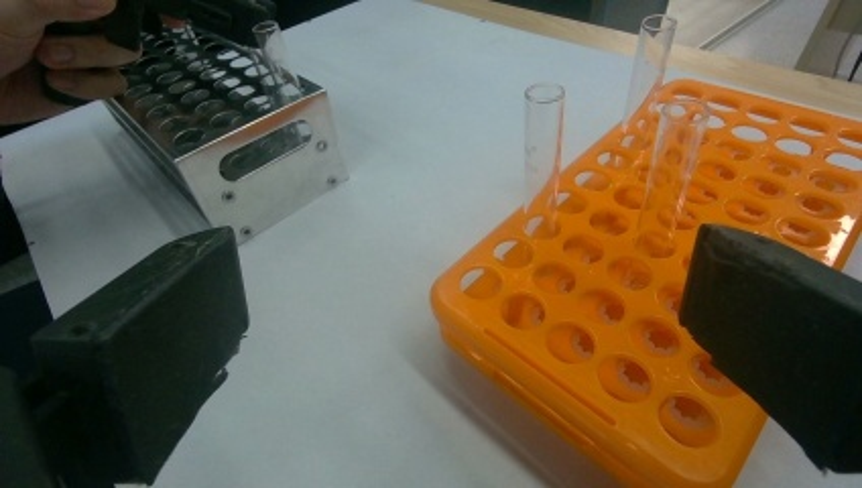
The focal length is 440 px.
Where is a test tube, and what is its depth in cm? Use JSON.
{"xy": [545, 94], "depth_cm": 16.6}
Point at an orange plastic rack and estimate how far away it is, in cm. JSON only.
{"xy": [556, 301], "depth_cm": 18.1}
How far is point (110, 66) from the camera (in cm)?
28.5
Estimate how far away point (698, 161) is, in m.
0.234
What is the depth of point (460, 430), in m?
0.197
